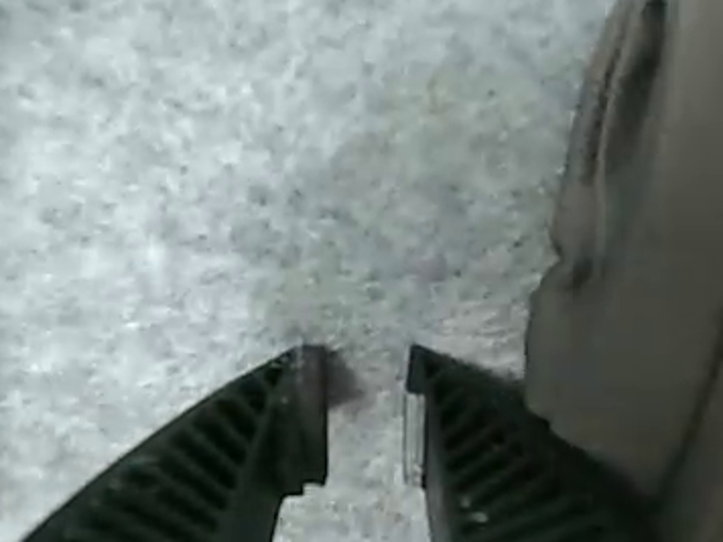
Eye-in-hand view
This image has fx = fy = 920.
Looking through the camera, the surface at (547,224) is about 113 mm away.
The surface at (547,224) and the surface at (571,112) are 14 mm apart.
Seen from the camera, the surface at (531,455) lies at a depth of 100 mm.
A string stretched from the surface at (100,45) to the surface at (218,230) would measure 26 mm.
